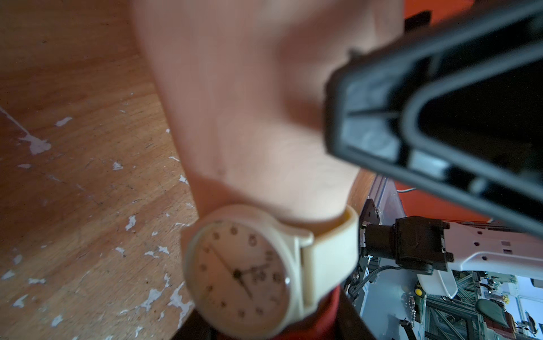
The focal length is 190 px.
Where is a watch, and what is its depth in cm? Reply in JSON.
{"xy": [261, 272], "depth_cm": 5.1}
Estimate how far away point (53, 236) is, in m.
0.13
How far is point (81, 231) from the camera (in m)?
0.14
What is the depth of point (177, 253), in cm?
17.6
